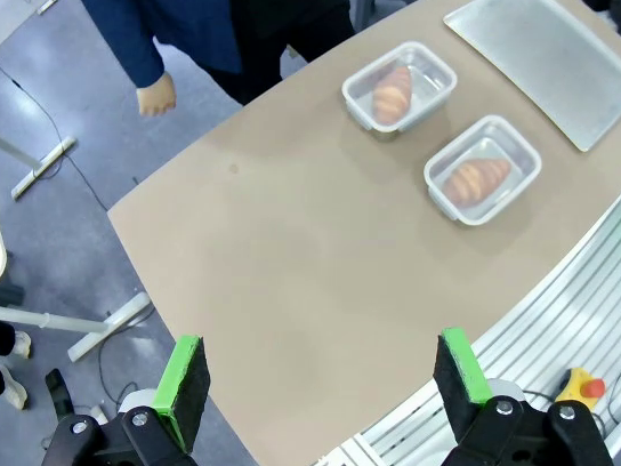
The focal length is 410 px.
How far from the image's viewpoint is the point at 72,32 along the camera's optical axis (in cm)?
219.8

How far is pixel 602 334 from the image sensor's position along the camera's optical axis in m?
0.703

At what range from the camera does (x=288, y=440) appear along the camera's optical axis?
24.08 inches

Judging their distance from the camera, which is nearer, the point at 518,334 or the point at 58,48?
the point at 518,334

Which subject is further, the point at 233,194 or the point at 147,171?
the point at 147,171

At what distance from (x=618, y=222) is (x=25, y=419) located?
2.470 meters

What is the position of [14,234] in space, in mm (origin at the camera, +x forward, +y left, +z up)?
(1852, 1613, -14)

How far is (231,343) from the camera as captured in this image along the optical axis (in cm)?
66.4

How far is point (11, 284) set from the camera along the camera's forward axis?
1746 mm

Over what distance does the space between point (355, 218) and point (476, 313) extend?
0.256 meters

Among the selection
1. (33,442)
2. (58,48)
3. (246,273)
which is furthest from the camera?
(58,48)

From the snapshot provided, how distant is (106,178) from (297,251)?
1537 mm

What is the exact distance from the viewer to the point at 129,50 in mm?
671

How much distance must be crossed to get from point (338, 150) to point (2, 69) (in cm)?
293.5

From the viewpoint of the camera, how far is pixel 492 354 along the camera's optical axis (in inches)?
28.72

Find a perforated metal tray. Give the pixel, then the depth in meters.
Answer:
(548, 53), 0.735 meters

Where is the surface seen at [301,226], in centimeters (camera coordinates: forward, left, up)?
(70.0, 1.5, 1.1)

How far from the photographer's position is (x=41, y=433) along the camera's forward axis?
5.068 ft
